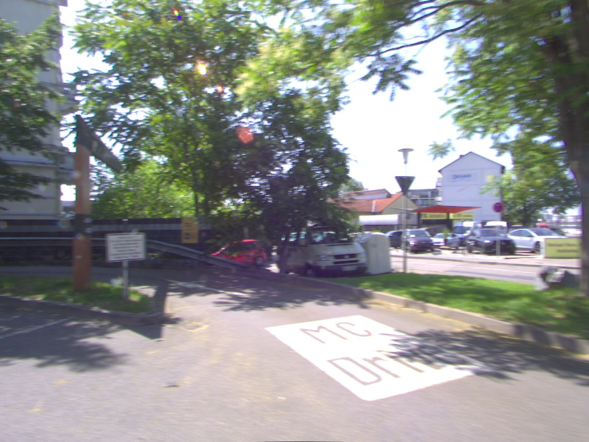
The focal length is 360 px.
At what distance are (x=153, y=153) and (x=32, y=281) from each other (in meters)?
7.89

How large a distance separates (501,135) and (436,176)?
6482cm

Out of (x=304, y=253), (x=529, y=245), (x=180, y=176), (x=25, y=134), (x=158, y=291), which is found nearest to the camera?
(x=158, y=291)

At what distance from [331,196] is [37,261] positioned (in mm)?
9908

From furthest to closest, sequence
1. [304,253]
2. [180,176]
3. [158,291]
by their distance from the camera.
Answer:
[180,176] > [304,253] > [158,291]

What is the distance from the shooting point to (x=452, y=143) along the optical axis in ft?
36.4

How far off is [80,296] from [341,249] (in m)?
7.09

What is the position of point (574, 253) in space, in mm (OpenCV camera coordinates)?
(15540, 1761, 19798)

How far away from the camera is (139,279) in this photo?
31.2 feet

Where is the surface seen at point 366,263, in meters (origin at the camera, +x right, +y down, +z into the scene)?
(2.29, 1.28, 11.38)

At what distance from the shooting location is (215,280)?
9.53 metres

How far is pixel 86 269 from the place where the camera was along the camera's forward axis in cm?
677

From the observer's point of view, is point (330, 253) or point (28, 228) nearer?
point (330, 253)

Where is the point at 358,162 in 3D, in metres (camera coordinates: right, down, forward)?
(2.48, -2.14, 13.88)

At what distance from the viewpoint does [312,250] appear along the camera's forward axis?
11.4 m

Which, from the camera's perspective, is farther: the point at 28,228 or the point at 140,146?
the point at 140,146

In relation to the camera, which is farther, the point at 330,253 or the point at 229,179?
the point at 330,253

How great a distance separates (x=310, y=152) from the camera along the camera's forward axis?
11239mm

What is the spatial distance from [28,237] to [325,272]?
990 cm

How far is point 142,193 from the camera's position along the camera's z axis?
17.8 meters

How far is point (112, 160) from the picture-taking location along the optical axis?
30.3ft

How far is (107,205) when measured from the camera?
733 inches

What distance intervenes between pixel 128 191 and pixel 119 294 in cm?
1138
